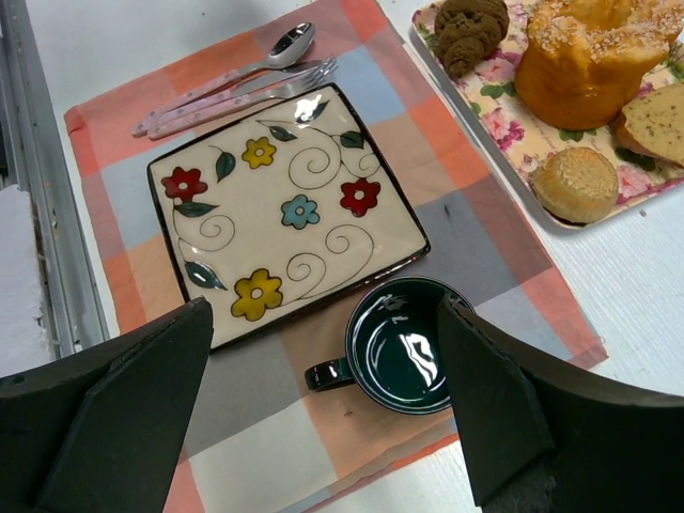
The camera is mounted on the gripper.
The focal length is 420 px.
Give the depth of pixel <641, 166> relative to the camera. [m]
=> 0.377 m
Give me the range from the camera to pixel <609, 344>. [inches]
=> 13.1 in
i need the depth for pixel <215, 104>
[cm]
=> 45.1 cm
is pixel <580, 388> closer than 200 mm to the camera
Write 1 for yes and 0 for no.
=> 1
